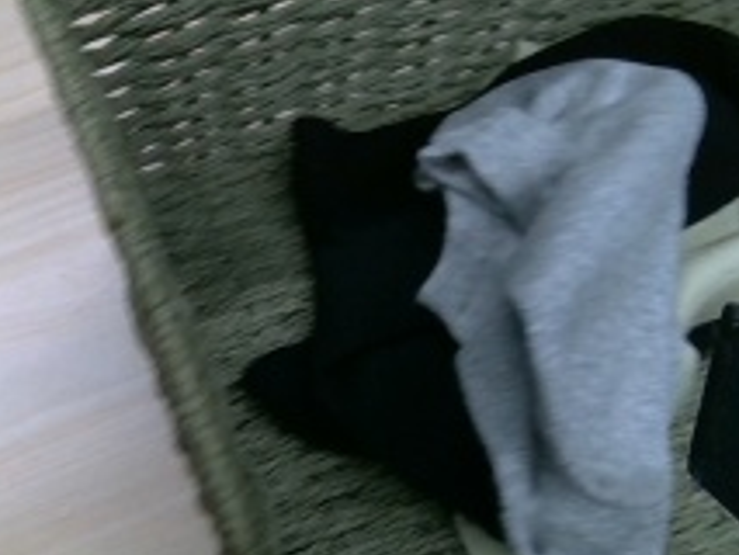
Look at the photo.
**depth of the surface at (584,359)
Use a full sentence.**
From the viewpoint of this photo, the surface at (584,359) is 17.5 centimetres away.

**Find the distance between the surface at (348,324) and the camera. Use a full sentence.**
The picture puts the surface at (348,324) at a depth of 22.5 centimetres.

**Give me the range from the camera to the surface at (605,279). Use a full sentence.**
The picture puts the surface at (605,279) at a depth of 18.5 centimetres.

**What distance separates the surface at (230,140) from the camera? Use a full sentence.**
The range from the camera to the surface at (230,140) is 24.9 centimetres.

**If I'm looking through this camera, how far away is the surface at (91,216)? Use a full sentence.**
Seen from the camera, the surface at (91,216) lies at a depth of 26.3 centimetres.

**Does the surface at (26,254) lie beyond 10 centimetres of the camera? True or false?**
true

